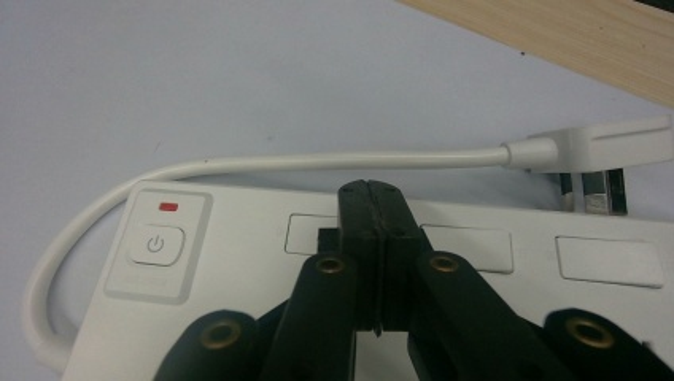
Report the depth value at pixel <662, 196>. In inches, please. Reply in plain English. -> Pixel <662, 196> lies at roughly 5.5in from the camera.
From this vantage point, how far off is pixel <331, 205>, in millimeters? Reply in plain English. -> The range from the camera to pixel <331, 205> is 120mm.
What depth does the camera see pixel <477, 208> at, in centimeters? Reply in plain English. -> Pixel <477, 208> has a depth from the camera of 11.6cm.
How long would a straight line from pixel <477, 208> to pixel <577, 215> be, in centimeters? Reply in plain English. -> Going straight from pixel <477, 208> to pixel <577, 215> covers 3.3cm.
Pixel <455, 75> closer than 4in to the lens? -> No.
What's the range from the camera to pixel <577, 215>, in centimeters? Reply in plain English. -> The camera sees pixel <577, 215> at a depth of 11.4cm.
